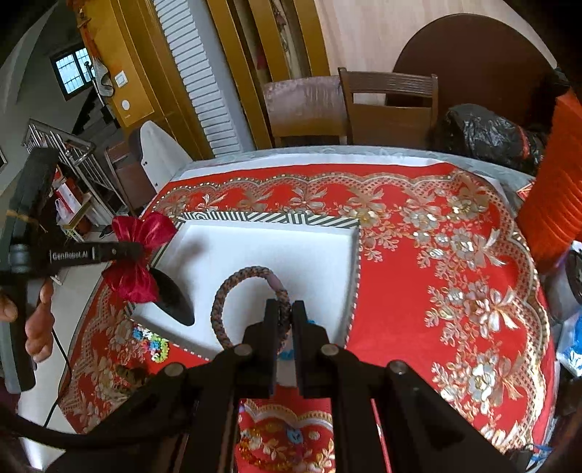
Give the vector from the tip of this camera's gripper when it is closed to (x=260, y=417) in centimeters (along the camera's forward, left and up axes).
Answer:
(6.8, 2.5, -15.4)

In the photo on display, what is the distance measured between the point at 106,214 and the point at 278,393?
2.745 metres

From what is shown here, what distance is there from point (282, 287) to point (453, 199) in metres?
0.396

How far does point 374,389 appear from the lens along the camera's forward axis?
63mm

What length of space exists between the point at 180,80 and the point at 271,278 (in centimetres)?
119.6

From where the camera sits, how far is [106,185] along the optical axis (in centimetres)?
175.4

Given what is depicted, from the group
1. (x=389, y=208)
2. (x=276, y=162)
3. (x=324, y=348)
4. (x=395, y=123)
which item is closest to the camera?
(x=324, y=348)

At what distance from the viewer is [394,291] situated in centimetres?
25.8

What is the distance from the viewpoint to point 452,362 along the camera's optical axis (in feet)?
0.587

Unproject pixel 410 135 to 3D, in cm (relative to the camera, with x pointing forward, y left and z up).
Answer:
(68.6, -50.7, 44.4)

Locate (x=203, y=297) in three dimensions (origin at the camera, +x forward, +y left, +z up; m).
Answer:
(0.315, 0.117, -0.073)

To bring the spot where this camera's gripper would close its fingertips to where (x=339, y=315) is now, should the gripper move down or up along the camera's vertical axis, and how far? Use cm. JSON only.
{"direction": "down", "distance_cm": 4.4}

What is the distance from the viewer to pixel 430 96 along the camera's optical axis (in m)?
0.547

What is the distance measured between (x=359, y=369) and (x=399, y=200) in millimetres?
365

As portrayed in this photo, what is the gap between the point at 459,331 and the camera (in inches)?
7.79

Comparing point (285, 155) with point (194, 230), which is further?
point (285, 155)

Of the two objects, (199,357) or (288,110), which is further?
(288,110)

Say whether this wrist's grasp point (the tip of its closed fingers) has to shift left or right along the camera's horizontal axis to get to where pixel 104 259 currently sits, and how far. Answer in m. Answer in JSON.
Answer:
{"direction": "left", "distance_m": 0.157}

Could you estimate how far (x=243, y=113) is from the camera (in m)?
1.077

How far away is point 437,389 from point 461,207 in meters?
0.314

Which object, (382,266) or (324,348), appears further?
(382,266)

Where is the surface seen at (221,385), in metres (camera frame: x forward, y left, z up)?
(0.060, 0.019, -0.044)

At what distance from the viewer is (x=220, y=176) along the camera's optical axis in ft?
1.764

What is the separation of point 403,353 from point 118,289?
321 millimetres

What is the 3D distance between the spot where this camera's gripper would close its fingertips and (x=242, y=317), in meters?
0.171

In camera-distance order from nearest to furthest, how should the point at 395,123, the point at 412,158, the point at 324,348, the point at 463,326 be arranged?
1. the point at 324,348
2. the point at 463,326
3. the point at 412,158
4. the point at 395,123

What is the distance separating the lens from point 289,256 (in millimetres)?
328
